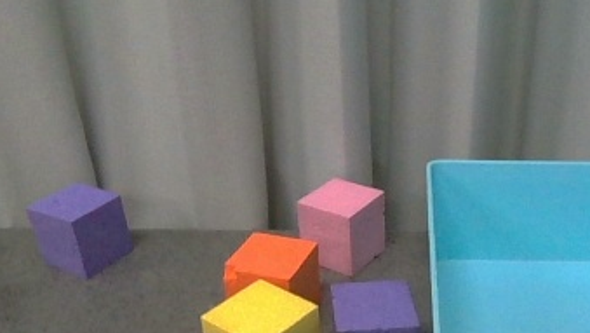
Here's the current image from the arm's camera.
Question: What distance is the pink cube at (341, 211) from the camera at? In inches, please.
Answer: Roughly 24.9in.

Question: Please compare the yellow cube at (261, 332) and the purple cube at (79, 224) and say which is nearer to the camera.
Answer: The yellow cube is closer.

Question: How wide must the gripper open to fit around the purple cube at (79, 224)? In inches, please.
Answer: About 3.3in.

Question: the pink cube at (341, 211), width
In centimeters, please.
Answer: 8.1cm or so.

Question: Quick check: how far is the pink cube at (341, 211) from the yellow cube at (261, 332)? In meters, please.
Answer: ~0.188m

